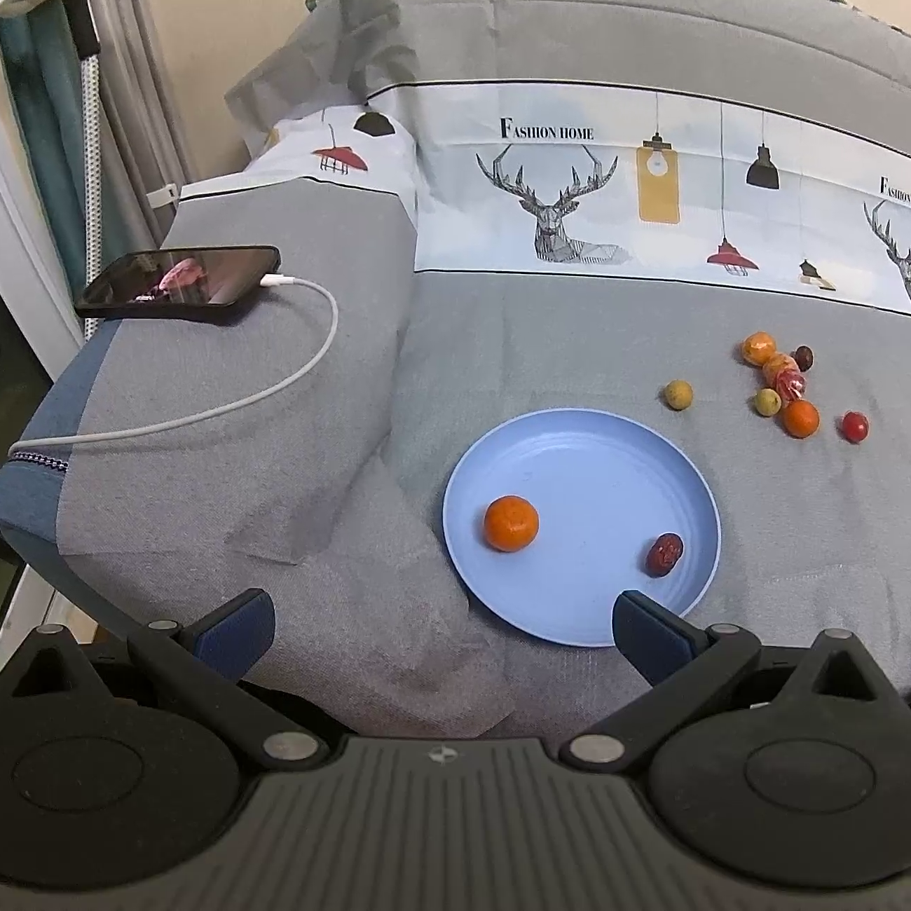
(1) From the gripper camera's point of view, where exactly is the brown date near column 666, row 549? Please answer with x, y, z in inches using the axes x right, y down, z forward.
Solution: (5.8, 2.2, 13.0)
